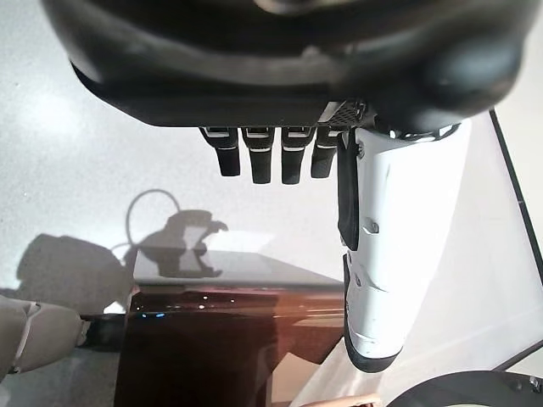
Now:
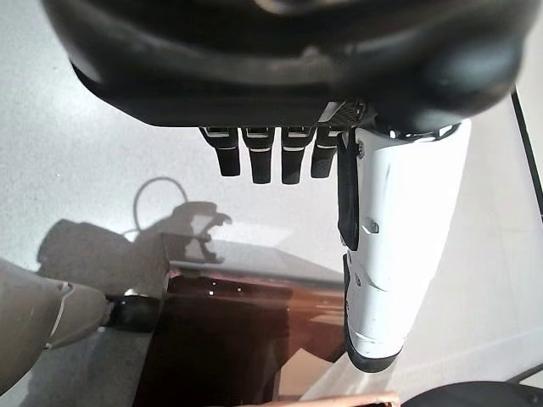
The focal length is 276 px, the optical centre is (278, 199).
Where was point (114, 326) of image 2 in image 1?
[91, 347]
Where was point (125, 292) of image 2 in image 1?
[104, 311]
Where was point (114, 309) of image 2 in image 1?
[90, 329]
